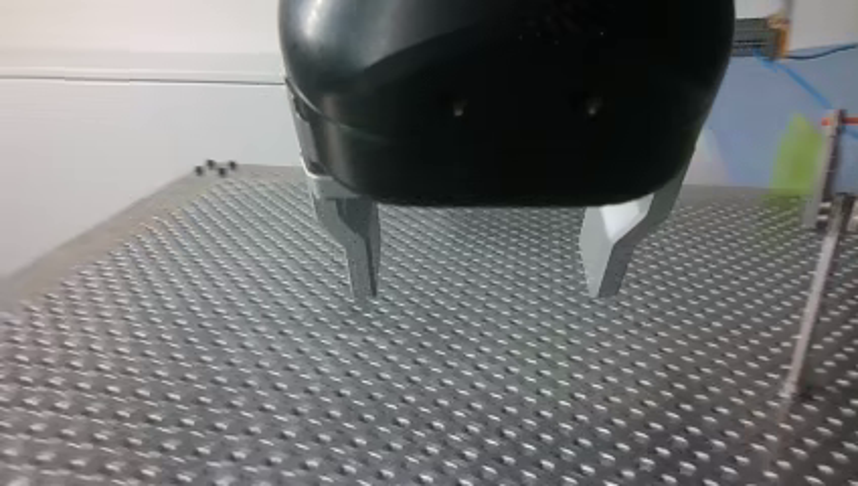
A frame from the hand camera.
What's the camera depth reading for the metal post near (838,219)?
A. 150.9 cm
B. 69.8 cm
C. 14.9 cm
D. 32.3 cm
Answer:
D
